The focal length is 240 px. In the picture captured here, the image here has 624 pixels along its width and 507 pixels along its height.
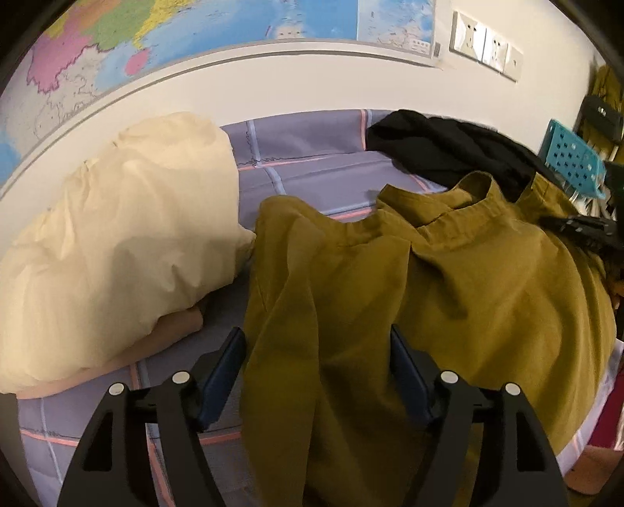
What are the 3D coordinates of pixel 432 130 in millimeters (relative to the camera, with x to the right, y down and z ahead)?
(160, -174, 247)

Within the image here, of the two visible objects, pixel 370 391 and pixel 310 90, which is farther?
pixel 310 90

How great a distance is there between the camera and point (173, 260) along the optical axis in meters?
0.121

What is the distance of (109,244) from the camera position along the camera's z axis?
10.0 cm

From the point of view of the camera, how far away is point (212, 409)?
0.219 feet

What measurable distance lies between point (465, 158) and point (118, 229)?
35.3 cm

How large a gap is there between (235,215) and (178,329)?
0.083m

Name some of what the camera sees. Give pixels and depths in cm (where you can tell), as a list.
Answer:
- wall map (156, 35)
- teal perforated basket (573, 159)
- cream duvet (117, 242): 10.3 cm

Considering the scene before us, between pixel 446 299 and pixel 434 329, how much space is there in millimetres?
20

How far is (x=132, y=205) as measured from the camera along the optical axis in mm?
114

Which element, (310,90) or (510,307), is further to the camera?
(310,90)

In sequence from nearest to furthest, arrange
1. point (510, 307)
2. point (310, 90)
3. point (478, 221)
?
point (510, 307)
point (478, 221)
point (310, 90)

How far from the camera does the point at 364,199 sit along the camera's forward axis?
213mm

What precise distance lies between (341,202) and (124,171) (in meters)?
0.184

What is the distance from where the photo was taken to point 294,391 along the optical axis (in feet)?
0.280

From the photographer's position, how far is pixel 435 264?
129mm

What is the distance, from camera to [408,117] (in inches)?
10.47

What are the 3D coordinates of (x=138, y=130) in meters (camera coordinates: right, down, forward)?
(-0.173, -0.134, 0.164)
